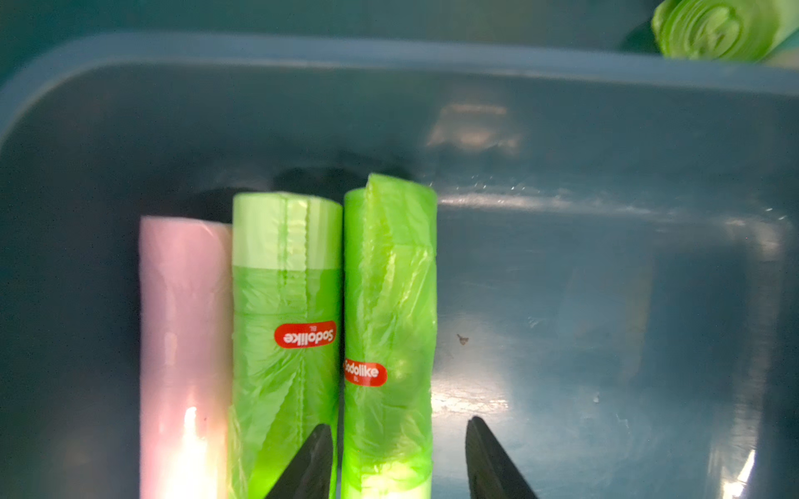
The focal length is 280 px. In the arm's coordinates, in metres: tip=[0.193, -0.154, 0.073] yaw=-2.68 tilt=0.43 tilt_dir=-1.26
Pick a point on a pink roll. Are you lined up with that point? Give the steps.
Pink roll: pixel (184, 246)
Spot straight below the gripper: (392, 397)
Gap right in the picture ≈ -0.082 m
Gap up in the picture ≈ 0.056 m
Picture right, in the arm's axes = (cos(yaw), sin(yaw)) = (cos(-2.68), sin(-2.68)) = (-0.895, -0.445)
Picture up, in the arm's axes = (-sin(yaw), cos(yaw)) = (0.445, -0.895)
Move = gap right * picture right + gap up * picture up = -0.082 * (-0.895, -0.445) + 0.056 * (0.445, -0.895) = (0.098, -0.014) m
New position = tip + move = (0.193, -0.154) + (0.098, -0.014) = (0.291, -0.168) m
Distance to move = sqrt(0.098^2 + (-0.014)^2) = 0.099 m
Lined up (within 0.02 m)? 0.099 >= 0.02, so no
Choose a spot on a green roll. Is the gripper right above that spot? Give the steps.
Green roll: pixel (389, 212)
Spot straight below the gripper: (392, 397)
Gap right in the picture ≈ -0.001 m
Gap up in the picture ≈ 0.068 m
Picture right, in the arm's axes = (cos(yaw), sin(yaw)) = (cos(-2.68), sin(-2.68)) = (-0.895, -0.445)
Picture up, in the arm's axes = (-sin(yaw), cos(yaw)) = (0.445, -0.895)
Move = gap right * picture right + gap up * picture up = -0.001 * (-0.895, -0.445) + 0.068 * (0.445, -0.895) = (0.031, -0.060) m
New position = tip + move = (0.193, -0.154) + (0.031, -0.060) = (0.224, -0.214) m
Distance to move = sqrt(0.031^2 + (-0.060)^2) = 0.068 m
Lined up (within 0.02 m)? 0.068 >= 0.02, so no
